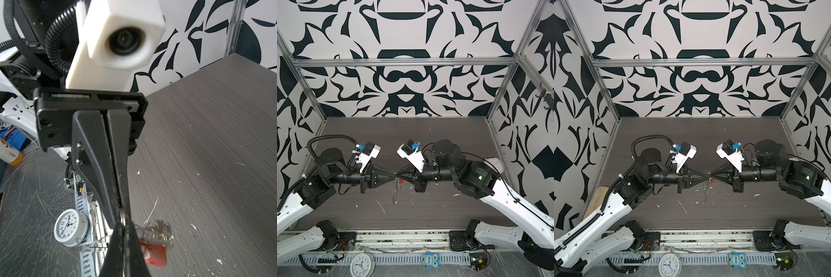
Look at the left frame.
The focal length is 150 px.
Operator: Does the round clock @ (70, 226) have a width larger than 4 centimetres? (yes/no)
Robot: Yes
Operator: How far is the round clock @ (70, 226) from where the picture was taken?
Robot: 431 millimetres
